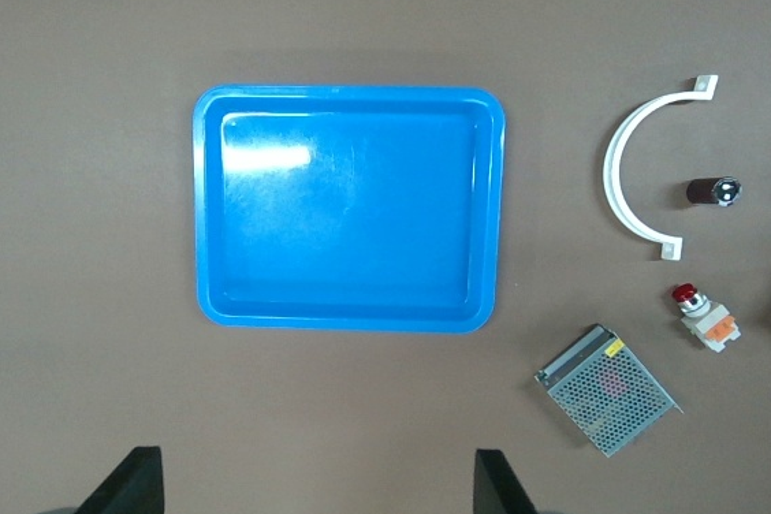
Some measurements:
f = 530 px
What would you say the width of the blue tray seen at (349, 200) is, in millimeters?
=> 329 millimeters.
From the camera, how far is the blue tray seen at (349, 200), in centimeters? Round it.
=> 60 centimeters.
